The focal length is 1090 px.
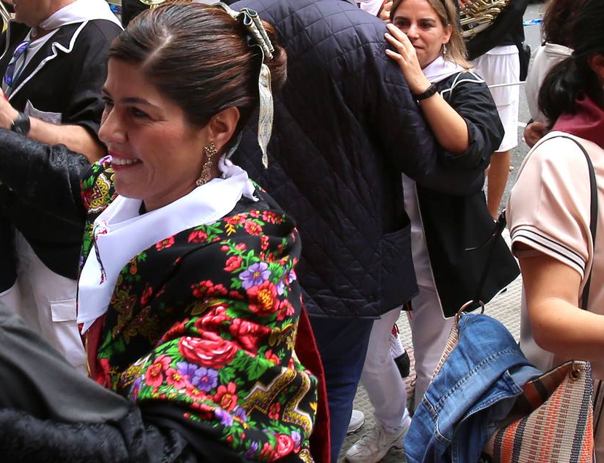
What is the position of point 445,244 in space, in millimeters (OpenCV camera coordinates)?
(497, 45, 3757)

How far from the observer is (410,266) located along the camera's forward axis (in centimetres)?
357

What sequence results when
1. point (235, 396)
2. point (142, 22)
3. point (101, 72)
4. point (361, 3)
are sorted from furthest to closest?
1. point (361, 3)
2. point (101, 72)
3. point (142, 22)
4. point (235, 396)

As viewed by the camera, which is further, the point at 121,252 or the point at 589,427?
the point at 589,427

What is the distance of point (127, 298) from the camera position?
1839 mm

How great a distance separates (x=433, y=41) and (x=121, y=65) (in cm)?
205

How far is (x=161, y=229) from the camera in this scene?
6.03ft

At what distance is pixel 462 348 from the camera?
2.40 m

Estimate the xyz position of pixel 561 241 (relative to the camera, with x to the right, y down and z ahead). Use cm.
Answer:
(53, 2, 223)

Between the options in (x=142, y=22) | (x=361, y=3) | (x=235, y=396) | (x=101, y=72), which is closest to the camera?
(x=235, y=396)

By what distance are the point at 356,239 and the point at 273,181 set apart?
12.1 inches

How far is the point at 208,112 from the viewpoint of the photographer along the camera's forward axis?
2.03 m

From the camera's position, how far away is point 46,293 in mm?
3683

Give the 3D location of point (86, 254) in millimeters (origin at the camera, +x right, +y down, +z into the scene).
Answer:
(-427, 47, 2171)

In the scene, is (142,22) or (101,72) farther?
(101,72)

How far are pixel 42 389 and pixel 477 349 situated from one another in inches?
47.8

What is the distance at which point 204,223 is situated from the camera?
1828 millimetres

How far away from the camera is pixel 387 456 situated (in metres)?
4.28

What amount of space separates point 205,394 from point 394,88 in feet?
6.13

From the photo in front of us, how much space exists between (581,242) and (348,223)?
1169mm

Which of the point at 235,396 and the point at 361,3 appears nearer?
the point at 235,396

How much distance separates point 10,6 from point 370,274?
272 cm

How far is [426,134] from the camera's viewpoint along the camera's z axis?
11.0 feet
